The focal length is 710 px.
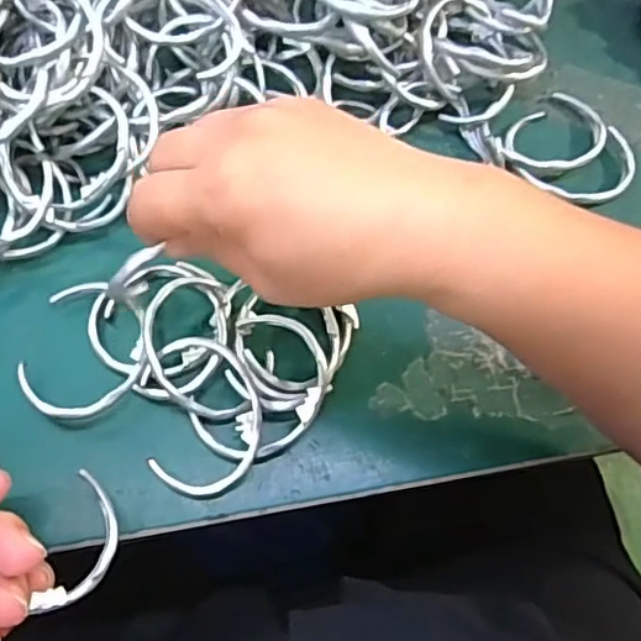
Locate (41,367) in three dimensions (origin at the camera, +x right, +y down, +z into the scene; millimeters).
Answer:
(-130, 22, 313)

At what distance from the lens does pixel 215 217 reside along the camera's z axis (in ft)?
0.757

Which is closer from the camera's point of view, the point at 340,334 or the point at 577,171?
the point at 340,334

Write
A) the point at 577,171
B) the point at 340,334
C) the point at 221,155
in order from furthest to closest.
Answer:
1. the point at 577,171
2. the point at 340,334
3. the point at 221,155

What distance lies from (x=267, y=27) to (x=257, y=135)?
141 millimetres

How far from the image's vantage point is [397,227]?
0.231 m

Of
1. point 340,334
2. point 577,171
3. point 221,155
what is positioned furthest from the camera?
point 577,171

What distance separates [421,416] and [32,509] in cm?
17.9

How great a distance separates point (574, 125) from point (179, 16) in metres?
0.223

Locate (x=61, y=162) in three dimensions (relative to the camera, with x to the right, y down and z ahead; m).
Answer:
(-0.132, -0.080, 0.342)

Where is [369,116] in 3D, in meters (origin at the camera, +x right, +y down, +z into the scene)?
(0.024, -0.109, 0.385)

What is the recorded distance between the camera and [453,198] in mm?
235

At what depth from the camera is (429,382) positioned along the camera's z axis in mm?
343

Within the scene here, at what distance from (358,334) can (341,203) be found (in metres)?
0.127

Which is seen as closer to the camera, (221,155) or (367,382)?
(221,155)

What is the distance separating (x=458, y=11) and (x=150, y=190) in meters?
0.243

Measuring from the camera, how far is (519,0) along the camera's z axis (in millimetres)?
430

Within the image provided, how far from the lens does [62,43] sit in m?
0.307

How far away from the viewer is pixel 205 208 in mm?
230

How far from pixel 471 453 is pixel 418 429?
0.026 meters

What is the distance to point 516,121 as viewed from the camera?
0.402 m

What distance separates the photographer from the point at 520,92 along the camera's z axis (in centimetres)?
41.1
